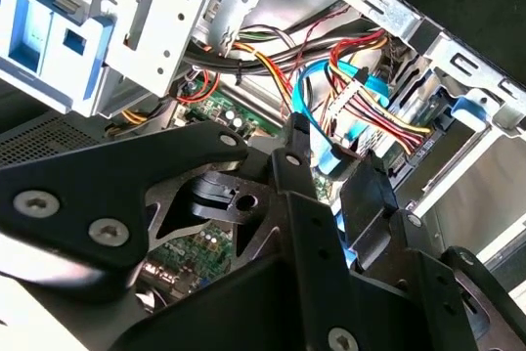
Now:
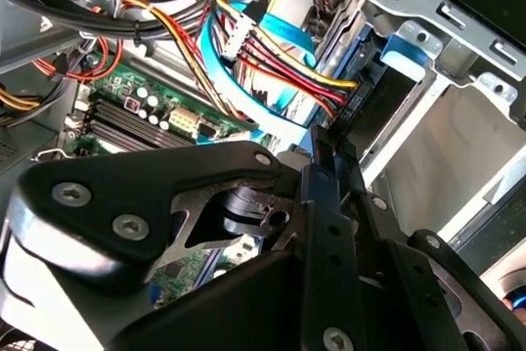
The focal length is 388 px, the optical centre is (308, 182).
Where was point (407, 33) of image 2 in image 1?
[473, 97]
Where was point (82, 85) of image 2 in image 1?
[180, 106]
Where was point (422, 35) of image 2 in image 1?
[484, 99]
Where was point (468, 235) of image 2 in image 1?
[509, 252]
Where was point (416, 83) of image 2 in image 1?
[476, 132]
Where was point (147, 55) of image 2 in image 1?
[236, 84]
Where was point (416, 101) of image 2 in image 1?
[474, 145]
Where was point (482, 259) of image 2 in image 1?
[518, 274]
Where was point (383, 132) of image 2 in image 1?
[445, 167]
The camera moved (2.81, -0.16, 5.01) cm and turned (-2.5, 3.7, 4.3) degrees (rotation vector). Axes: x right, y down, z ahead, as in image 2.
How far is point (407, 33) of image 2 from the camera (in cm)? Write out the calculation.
Same point in image 1: (473, 97)
Lens distortion: small
Without the rotation = (473, 97) rotated by (2.5, -3.7, -4.3) degrees = (439, 70)
Disparity in y = 70 - 33 = 37 px
Pixels from centre = 70 - 182 = -112 px
Depth = (focal length × move down - pixels from centre × move ahead) / disparity = (388 × (-0.16) - (-112) × 5.01) / 37 = (-62.08 - (-561.12)) / 37 = 499.04 / 37 = 13.5 cm
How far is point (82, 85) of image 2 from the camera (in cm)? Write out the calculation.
Same point in image 1: (180, 106)
Lens distortion: small
Without the rotation = (180, 106) rotated by (2.5, -3.7, -4.3) degrees = (144, 97)
Disparity in x = 144 - 82 = 62 px
Pixels from centre = 144 - 308 = -164 px
Depth = (focal length × move right - pixels from centre × move ahead) / disparity = (388 × 2.81 - (-164) × 5.01) / 62 = (1090.28 - (-821.64)) / 62 = 1911.92 / 62 = 30.8 cm
